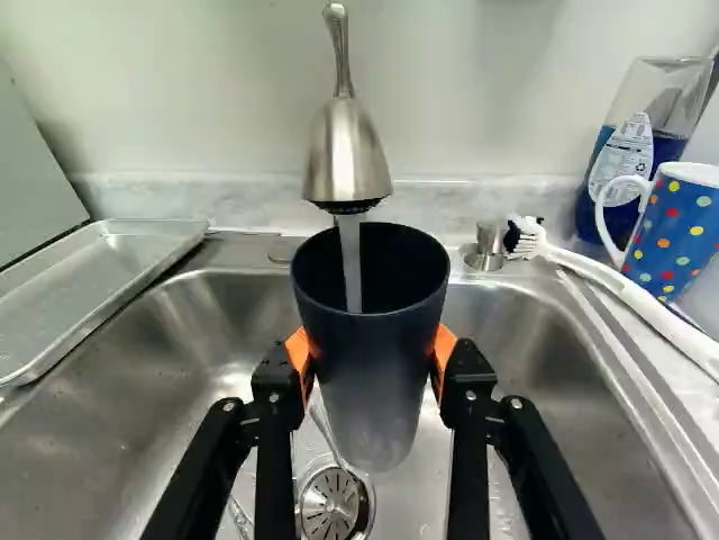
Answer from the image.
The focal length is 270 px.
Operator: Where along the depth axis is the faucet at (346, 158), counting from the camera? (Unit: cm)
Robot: roughly 13.7 cm
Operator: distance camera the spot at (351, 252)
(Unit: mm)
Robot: roughly 146 mm
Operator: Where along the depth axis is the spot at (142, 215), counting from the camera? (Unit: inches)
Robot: roughly 19.5 in
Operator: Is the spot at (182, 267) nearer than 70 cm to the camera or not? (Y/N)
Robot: Y
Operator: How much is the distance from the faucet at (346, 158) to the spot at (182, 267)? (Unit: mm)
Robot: roughly 371 mm
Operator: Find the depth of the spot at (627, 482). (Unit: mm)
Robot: roughly 211 mm
